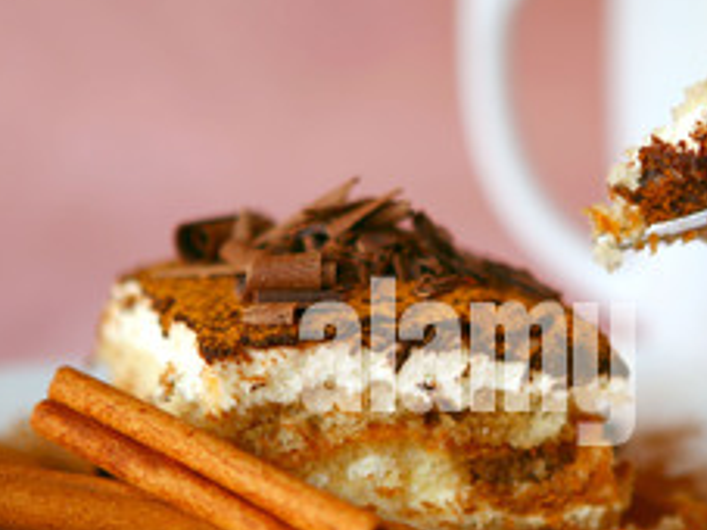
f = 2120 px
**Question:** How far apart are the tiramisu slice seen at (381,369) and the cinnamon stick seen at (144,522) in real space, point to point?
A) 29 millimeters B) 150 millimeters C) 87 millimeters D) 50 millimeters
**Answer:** D) 50 millimeters

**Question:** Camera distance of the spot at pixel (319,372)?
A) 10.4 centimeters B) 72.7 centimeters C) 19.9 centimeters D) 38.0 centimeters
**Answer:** D) 38.0 centimeters

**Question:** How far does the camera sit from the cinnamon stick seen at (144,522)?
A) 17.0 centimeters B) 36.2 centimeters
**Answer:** B) 36.2 centimeters

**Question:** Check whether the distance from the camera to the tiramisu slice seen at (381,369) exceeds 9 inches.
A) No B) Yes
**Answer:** B) Yes

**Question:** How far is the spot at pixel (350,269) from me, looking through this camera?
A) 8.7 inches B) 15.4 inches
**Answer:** B) 15.4 inches

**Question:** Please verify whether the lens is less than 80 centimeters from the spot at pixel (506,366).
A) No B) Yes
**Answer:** B) Yes

